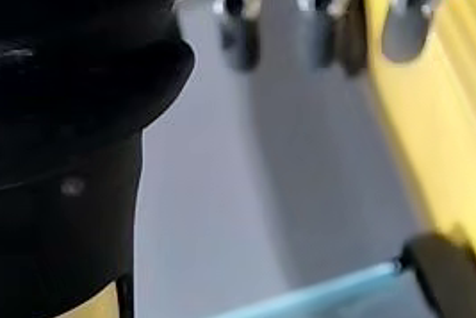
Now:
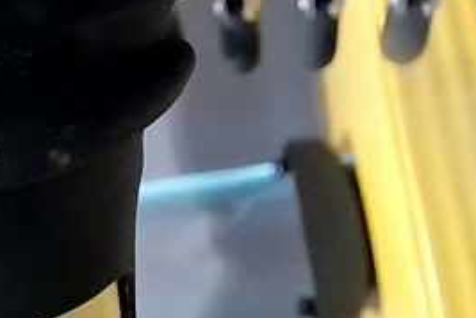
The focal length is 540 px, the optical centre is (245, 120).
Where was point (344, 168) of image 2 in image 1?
[462, 250]
